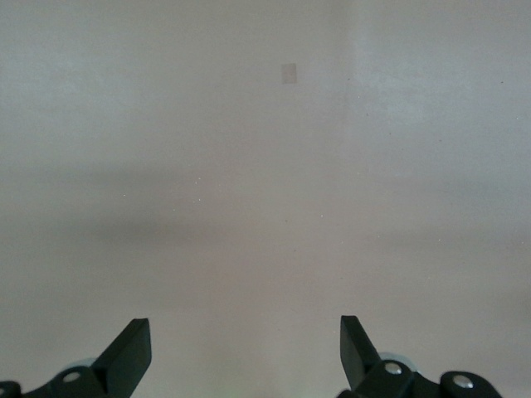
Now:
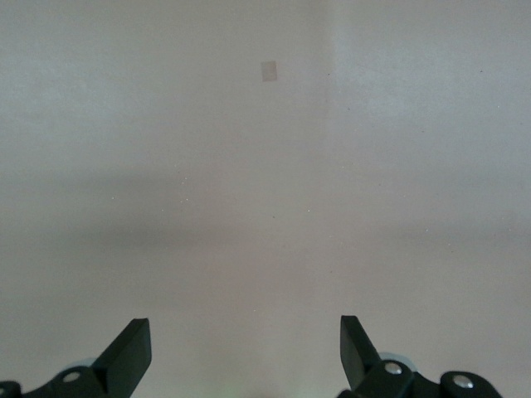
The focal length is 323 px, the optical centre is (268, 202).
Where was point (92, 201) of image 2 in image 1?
[103, 198]
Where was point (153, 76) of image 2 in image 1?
[171, 74]
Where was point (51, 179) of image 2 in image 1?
[63, 174]
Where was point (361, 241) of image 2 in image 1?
[372, 248]
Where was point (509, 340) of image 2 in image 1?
[516, 353]
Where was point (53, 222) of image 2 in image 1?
[62, 217]
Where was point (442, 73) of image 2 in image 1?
[463, 82]
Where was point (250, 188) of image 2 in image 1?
[264, 191]
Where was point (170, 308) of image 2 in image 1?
[177, 308]
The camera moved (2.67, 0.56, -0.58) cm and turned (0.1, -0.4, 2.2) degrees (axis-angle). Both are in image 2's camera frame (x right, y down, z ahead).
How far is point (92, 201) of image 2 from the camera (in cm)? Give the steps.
Same point in image 1: (103, 198)
Lens distortion: small
Without the rotation = (103, 198) rotated by (-0.1, 0.4, -2.2) degrees = (106, 205)
Shift in x = 106 − 92 = 14 px
Pixels from centre = 106 − 268 = -162 px
Depth = (focal length × move right − pixels from centre × move ahead) ÷ shift = (323 × 2.67 − (-162) × (-0.58)) ÷ 14 = (862.41 − 93.96) ÷ 14 = 768.45 ÷ 14 = 54.9 cm
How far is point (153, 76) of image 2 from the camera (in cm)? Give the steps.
Same point in image 1: (171, 74)
Lens distortion: small
Without the rotation = (171, 74) rotated by (-0.1, 0.4, -2.2) degrees = (169, 79)
Shift in x = 169 − 153 = 16 px
Pixels from centre = 169 − 268 = -99 px
Depth = (focal length × move right − pixels from centre × move ahead) ÷ shift = (323 × 2.67 − (-99) × (-0.58)) ÷ 16 = (862.41 − 57.42) ÷ 16 = 804.99 ÷ 16 = 50.3 cm
